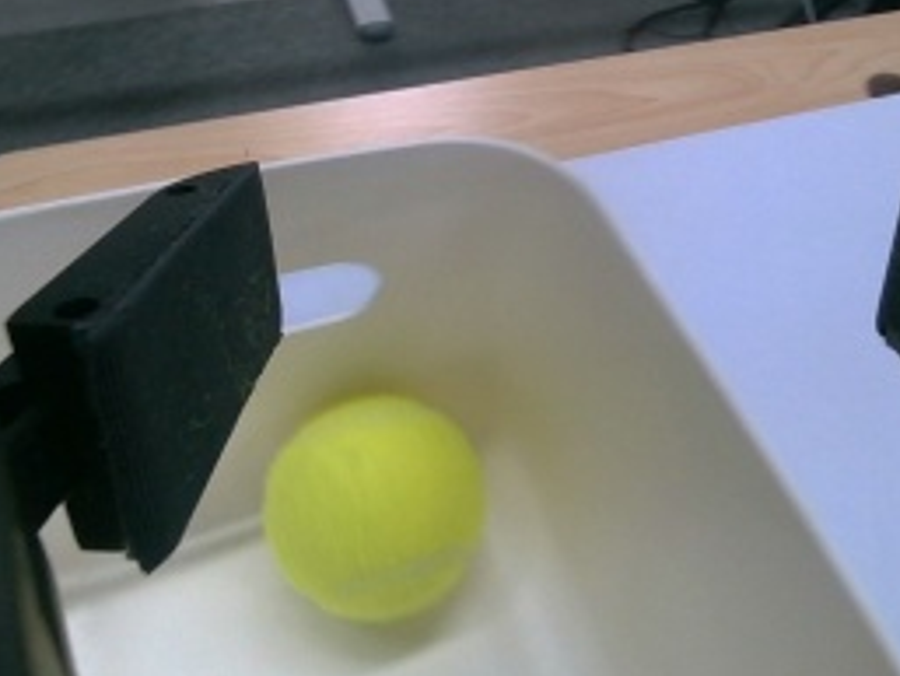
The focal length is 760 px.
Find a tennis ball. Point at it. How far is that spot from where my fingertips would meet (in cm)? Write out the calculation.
Where the fingertips would meet: at (565, 240), depth ≈ 10.8 cm
Tennis ball: at (376, 488), depth ≈ 20.9 cm
Forward = object depth - fingertip depth = 20.9 - 10.8 = 10.1 cm
Right of the fingertips ≈ -4.7 cm
Down from the fingertips ≈ 6.4 cm
Distance = √(forward² + right² + down²) = √(10.1² + (-4.7)² + 6.4²) = 12.8 cm
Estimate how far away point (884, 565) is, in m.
0.281
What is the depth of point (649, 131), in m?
0.451
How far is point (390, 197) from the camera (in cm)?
19.1
